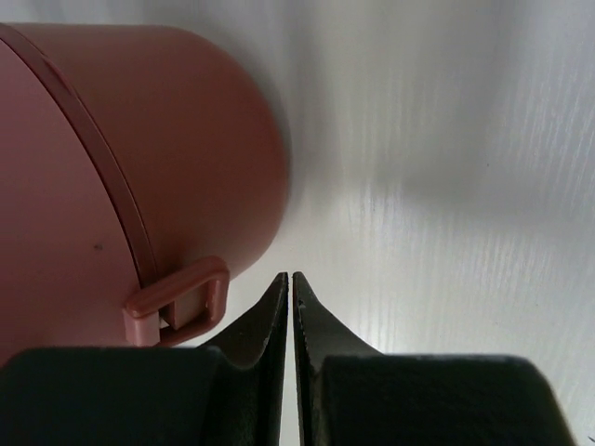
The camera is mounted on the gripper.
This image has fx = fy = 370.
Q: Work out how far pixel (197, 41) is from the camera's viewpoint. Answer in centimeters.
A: roughly 16.2 centimeters
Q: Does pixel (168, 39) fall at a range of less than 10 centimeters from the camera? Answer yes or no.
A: no
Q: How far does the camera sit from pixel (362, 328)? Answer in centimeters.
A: roughly 21.0 centimeters
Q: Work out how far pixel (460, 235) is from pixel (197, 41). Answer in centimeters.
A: roughly 14.3 centimeters
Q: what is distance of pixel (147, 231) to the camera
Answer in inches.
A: roughly 4.5 inches
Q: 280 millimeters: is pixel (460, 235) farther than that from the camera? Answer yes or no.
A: no
